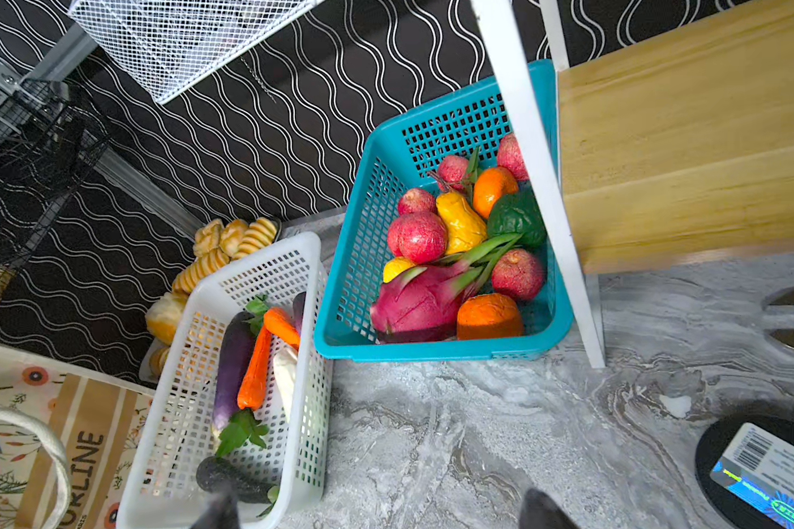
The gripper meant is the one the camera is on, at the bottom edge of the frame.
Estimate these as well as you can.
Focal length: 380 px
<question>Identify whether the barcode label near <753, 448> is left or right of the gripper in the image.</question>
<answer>Right.</answer>
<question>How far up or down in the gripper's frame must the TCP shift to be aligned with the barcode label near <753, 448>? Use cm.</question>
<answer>Down 12.1 cm.</answer>
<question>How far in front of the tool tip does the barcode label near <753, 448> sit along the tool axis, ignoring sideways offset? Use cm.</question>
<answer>Roughly 12.9 cm.</answer>
